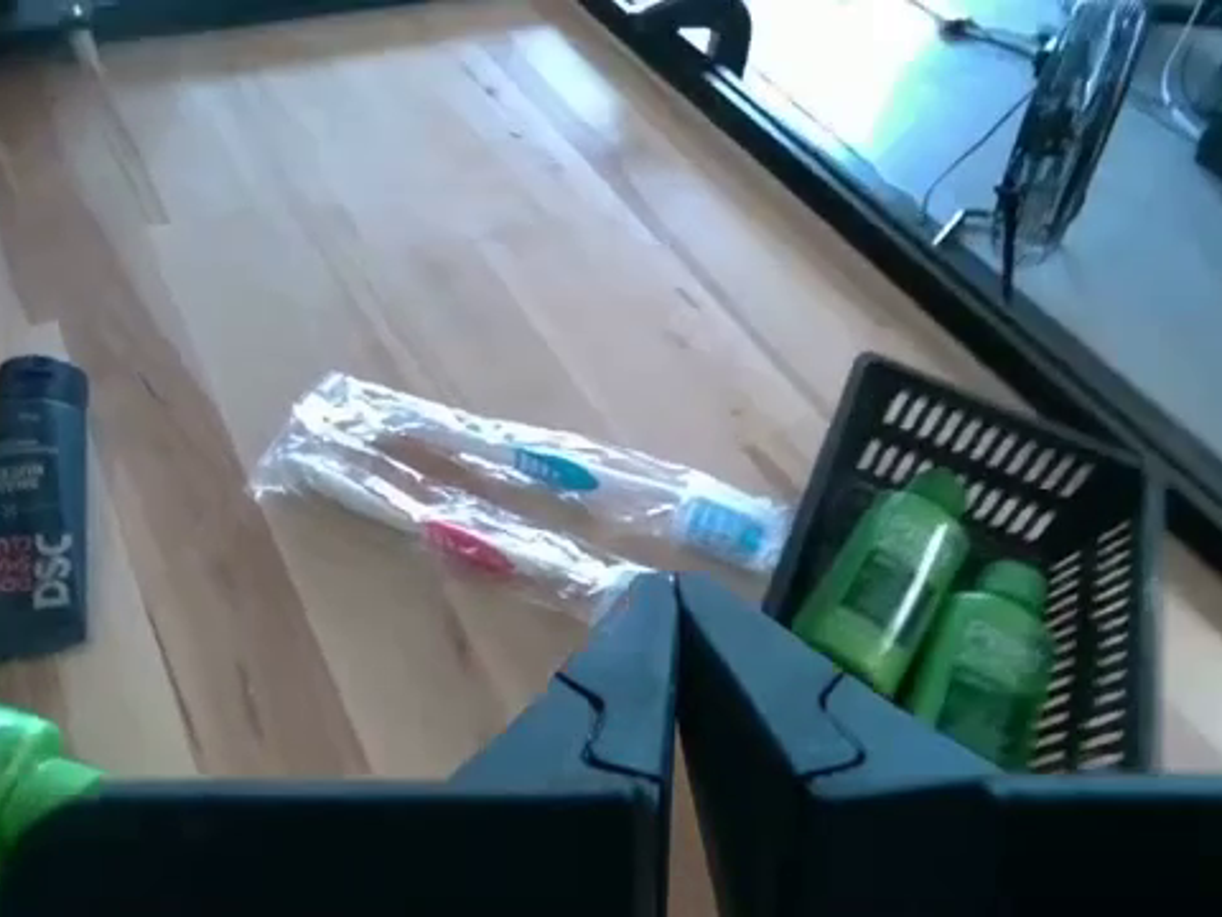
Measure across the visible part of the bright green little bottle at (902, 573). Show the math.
Actual size ≈ 3.7 cm
Edges: (847, 537), (941, 599)
Size in the image = √((941 - 847)² + (599 - 537)²) = 113 px
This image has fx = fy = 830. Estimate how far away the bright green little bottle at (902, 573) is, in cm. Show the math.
Depth = focal length · actual size / size in the image = 830 · 3.7 / 113 = 27.2 cm
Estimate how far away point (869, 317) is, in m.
0.41
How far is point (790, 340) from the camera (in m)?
0.39
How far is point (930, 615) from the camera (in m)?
0.28
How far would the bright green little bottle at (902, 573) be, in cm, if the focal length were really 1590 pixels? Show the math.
Depth = focal length · actual size / size in the image = 1590 · 3.7 / 113 = 52.1 cm
